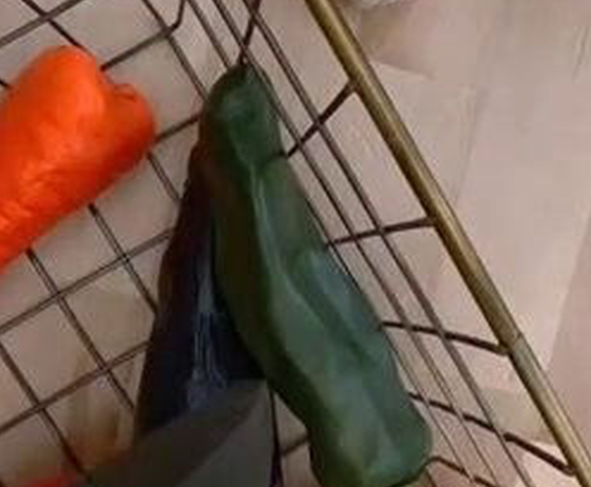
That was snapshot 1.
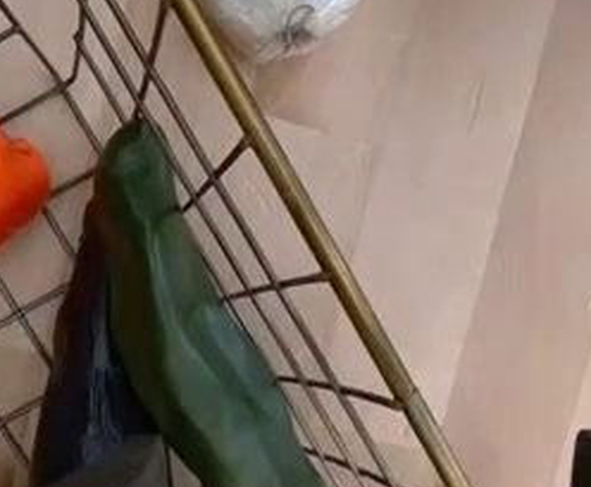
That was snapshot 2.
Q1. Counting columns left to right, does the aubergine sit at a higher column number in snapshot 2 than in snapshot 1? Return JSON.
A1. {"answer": "no"}

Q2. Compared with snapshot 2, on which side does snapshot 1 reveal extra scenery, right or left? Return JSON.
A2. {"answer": "left"}

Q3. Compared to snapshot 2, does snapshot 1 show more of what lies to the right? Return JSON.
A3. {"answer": "no"}

